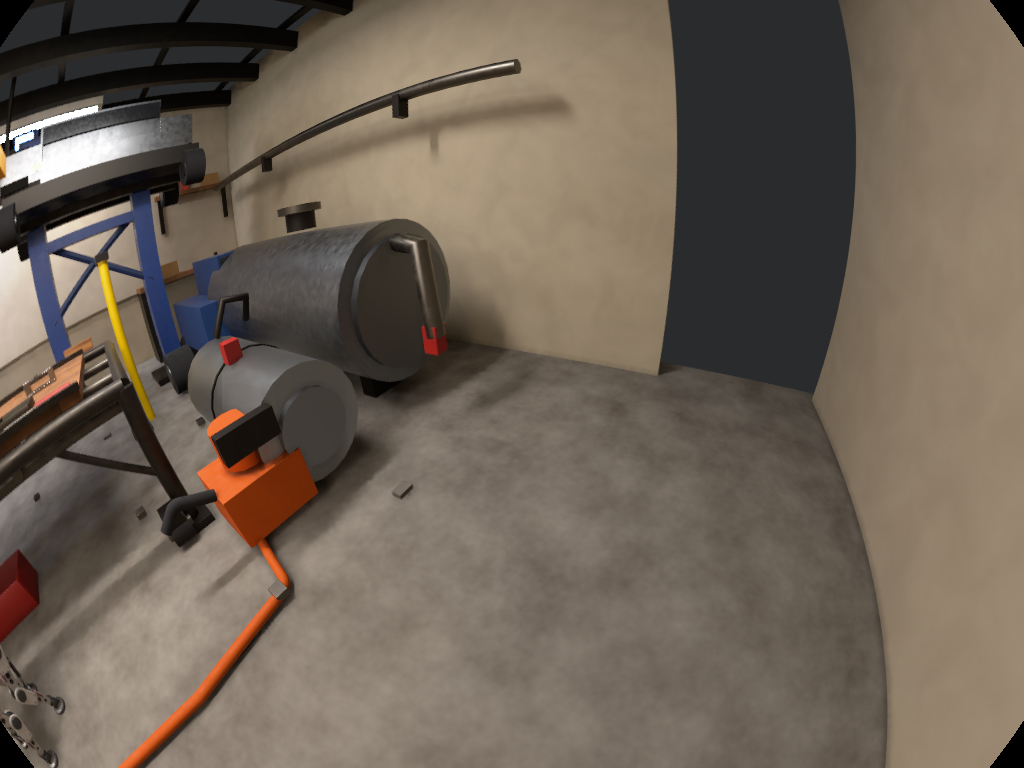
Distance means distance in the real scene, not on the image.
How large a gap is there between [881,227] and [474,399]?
299.4 cm

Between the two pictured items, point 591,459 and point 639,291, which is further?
point 639,291

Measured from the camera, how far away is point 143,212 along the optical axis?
230.8 cm

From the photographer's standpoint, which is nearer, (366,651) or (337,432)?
(366,651)

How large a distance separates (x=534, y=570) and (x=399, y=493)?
0.766 m

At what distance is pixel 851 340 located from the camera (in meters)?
1.742

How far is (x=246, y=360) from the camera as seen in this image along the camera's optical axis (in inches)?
62.70

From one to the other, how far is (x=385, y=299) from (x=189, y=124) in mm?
3572

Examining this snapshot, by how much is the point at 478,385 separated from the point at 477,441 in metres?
0.693

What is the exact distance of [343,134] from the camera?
10.025 ft

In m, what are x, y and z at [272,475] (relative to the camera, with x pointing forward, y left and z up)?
(1.389, 1.080, -0.412)

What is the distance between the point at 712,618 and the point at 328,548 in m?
1.629

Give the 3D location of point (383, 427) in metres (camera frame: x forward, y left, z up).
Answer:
(2.271, 0.828, -0.280)

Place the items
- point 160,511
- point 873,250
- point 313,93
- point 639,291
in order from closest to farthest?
1. point 160,511
2. point 873,250
3. point 639,291
4. point 313,93

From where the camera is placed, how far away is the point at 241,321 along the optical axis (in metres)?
2.571

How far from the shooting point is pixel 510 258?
2.941 metres

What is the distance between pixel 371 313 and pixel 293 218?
128.8 centimetres

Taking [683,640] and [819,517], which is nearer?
[683,640]

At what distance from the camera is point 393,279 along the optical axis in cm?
215.1

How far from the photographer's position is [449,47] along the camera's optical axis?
2215mm

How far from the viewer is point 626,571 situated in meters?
1.311

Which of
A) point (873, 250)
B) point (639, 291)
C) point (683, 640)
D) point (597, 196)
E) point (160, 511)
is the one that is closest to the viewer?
point (683, 640)

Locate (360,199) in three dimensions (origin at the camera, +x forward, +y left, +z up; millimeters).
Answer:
(3340, 1599, 1948)
